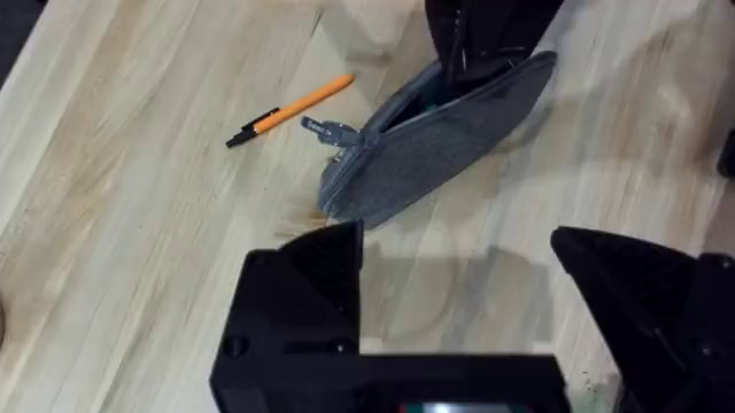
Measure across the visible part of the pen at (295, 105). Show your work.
True span: about 14.5 cm
Edges: (226, 144), (351, 75)
Span in pixels = sqrt((351 - 226)^2 + (144 - 75)^2) = 143 px
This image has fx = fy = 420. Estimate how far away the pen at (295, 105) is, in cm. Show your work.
Distance = focal length * true span / span in pixels = 420 * 14.5 / 143 = 42.6 cm
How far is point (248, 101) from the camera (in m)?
0.44
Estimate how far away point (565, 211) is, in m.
0.39
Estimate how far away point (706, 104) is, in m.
0.39
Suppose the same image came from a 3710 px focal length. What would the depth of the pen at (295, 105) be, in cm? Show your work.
Distance = focal length * true span / span in pixels = 3710 * 14.5 / 143 = 376.2 cm
